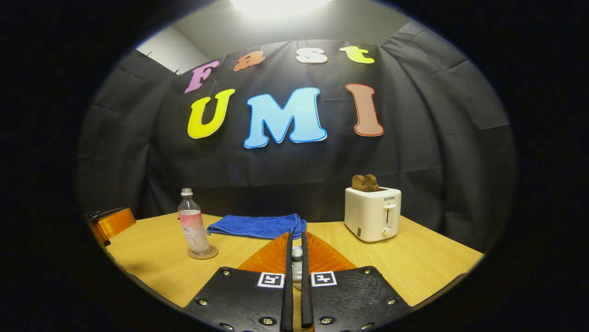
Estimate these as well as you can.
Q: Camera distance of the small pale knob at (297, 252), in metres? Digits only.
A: 0.099
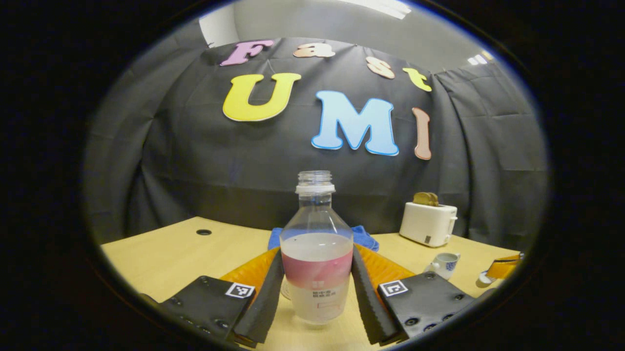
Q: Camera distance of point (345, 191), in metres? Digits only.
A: 0.571
